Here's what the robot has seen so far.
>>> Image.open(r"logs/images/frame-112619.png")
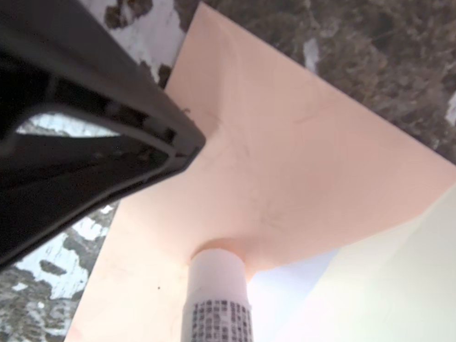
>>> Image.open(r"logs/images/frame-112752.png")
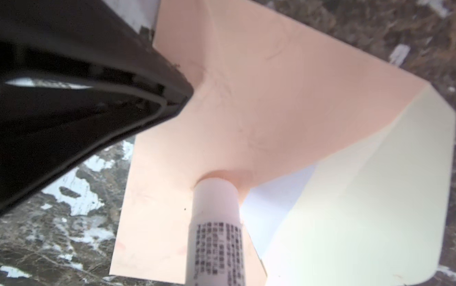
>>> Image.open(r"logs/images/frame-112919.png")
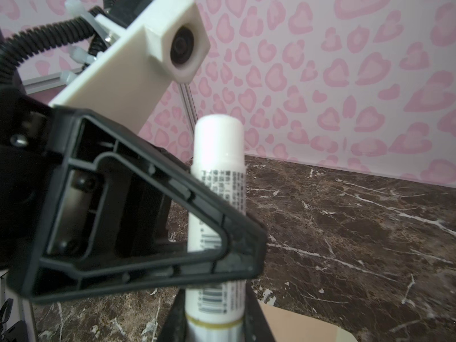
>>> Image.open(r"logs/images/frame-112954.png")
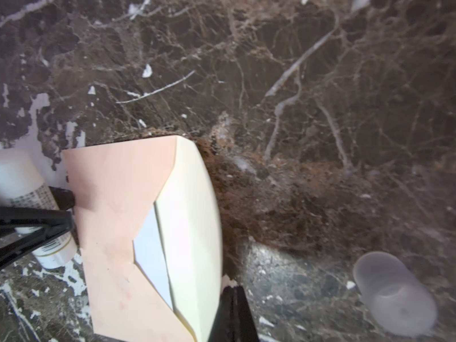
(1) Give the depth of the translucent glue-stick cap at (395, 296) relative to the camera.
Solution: approx. 84 millimeters
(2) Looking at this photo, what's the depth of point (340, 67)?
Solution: approx. 99 millimeters
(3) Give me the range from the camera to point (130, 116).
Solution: approx. 142 millimeters
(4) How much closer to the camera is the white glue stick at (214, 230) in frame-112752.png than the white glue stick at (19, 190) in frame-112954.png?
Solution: 32 millimeters
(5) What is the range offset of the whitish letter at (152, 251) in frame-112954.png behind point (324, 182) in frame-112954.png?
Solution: approx. 41 millimeters
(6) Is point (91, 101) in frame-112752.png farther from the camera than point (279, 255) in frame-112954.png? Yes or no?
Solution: no
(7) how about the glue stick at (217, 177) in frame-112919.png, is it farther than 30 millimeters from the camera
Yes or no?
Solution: yes
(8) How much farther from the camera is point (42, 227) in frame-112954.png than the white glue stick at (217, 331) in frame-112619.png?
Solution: 53 millimeters
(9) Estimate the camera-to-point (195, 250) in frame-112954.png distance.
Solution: approx. 138 millimeters
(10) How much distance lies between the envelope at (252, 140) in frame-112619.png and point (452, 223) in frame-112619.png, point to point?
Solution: approx. 91 millimeters
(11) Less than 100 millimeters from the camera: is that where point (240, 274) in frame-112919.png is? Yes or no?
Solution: yes
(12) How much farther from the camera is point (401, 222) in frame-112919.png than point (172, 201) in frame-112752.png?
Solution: 281 millimeters
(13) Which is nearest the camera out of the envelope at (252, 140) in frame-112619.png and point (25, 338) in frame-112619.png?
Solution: the envelope at (252, 140) in frame-112619.png
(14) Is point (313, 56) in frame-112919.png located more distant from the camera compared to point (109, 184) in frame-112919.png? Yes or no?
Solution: yes
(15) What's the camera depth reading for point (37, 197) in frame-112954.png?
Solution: approx. 134 millimeters
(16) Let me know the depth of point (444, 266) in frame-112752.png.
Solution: approx. 177 millimeters
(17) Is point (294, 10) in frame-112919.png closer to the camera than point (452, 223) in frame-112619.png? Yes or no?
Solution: no
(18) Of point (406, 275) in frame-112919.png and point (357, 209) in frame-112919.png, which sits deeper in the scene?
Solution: point (357, 209) in frame-112919.png
